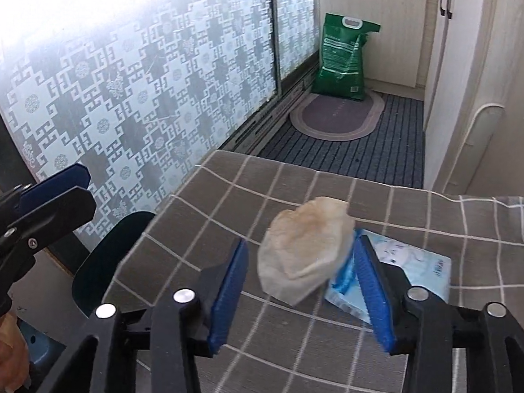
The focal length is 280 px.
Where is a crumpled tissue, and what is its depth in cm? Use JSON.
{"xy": [306, 249], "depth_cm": 17.2}
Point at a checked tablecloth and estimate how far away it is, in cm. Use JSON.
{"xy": [256, 195], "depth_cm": 22.4}
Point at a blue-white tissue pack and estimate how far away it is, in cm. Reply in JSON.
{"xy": [414, 267], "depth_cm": 15.8}
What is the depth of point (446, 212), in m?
0.193
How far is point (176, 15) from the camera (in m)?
0.493
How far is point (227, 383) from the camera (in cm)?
10.9
